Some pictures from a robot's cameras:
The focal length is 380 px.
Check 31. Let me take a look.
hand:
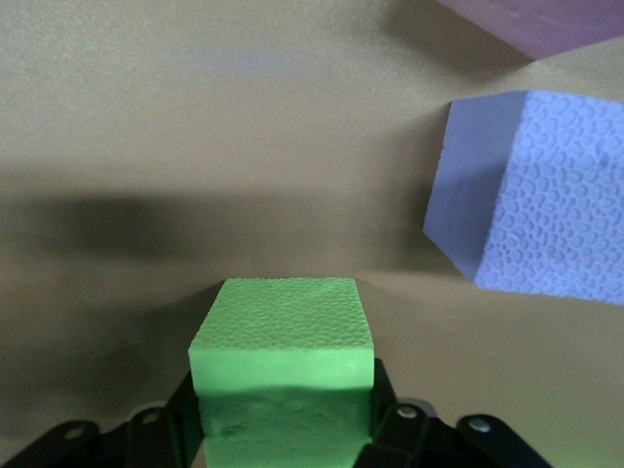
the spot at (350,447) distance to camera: 0.131 metres
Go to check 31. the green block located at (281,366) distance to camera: 0.121 metres
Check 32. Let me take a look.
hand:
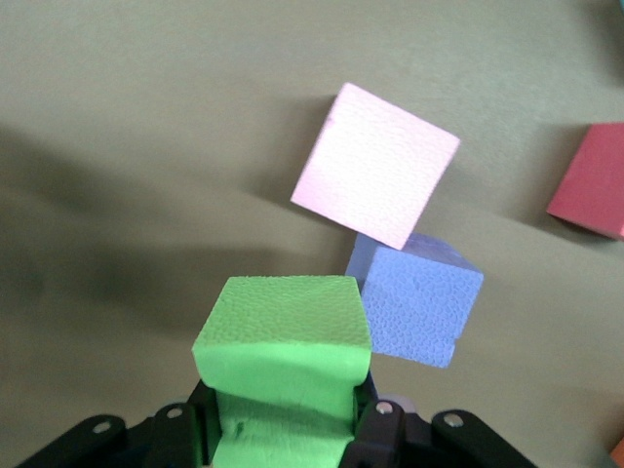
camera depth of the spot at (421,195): 0.175 metres
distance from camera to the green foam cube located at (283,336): 0.126 metres
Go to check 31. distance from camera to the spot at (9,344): 0.182 metres
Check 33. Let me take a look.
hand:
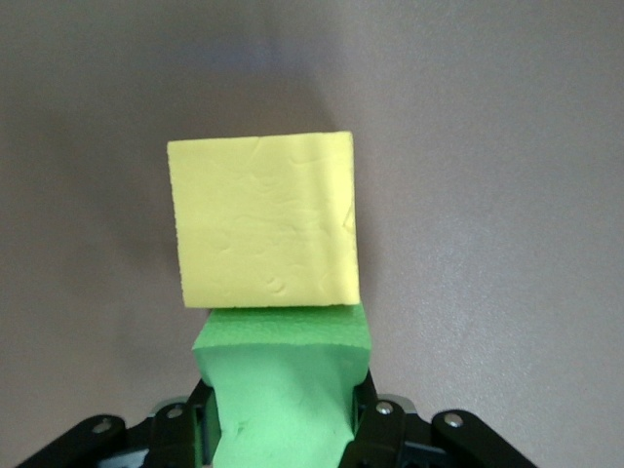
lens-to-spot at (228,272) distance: 0.129 metres
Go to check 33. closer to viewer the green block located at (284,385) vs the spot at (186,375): the green block located at (284,385)
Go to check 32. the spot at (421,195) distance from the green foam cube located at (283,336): 0.093 metres
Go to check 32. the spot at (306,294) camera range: 0.153 metres
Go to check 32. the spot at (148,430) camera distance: 0.111 metres
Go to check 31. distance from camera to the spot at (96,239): 0.168 metres
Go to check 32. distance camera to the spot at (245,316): 0.139 metres
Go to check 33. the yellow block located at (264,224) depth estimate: 0.126 metres
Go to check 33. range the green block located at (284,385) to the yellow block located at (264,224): 0.054 metres
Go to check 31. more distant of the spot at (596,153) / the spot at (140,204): the spot at (140,204)
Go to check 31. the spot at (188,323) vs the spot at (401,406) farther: the spot at (188,323)
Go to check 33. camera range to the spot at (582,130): 0.167 metres
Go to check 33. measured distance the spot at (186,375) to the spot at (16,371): 0.103 metres
